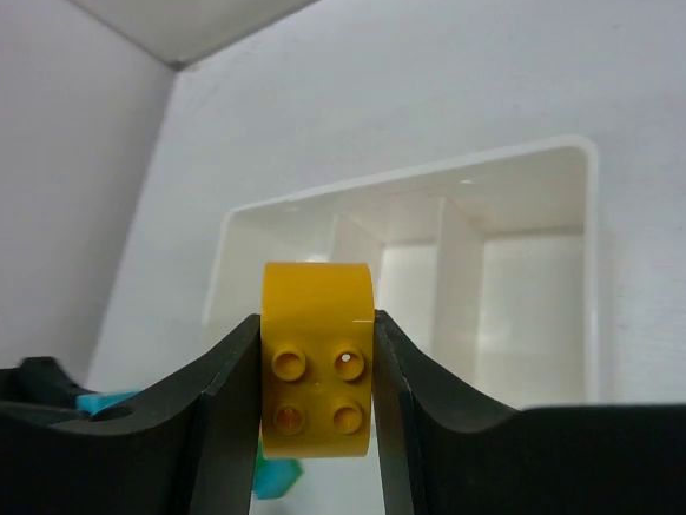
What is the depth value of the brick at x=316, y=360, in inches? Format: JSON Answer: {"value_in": 5.1}
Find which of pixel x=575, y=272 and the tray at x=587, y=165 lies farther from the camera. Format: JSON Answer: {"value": "pixel x=575, y=272"}
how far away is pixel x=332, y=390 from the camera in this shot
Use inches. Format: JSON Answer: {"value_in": 5.1}
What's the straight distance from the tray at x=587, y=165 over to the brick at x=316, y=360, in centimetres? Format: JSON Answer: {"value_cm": 15.6}
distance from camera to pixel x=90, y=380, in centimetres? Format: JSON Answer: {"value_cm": 65.7}
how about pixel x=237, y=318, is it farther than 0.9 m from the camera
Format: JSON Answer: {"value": false}
